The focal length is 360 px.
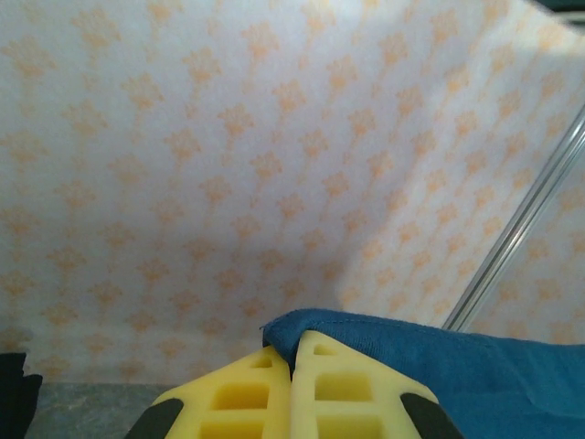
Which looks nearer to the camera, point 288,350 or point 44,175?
point 288,350

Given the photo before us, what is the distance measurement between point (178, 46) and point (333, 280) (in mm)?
537

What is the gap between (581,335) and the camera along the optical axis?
0.705 meters

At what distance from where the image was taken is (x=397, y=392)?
63mm

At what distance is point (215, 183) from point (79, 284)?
0.304 meters

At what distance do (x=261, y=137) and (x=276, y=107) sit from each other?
5.4cm

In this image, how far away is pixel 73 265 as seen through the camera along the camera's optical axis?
614 millimetres

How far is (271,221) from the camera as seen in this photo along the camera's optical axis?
680mm

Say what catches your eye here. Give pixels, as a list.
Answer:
- blue cloth [475, 375]

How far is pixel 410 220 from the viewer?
769 millimetres

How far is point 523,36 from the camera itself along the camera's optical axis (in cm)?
63.5

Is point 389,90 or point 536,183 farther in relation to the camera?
point 536,183

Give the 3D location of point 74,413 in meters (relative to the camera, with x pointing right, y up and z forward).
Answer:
(-0.398, -0.360, 0.663)

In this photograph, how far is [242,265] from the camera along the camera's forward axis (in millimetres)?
709

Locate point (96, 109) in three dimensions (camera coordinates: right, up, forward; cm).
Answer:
(-27.6, 16.0, 51.4)

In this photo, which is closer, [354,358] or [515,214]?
[354,358]

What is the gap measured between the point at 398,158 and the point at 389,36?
217 mm

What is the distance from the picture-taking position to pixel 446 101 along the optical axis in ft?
2.153
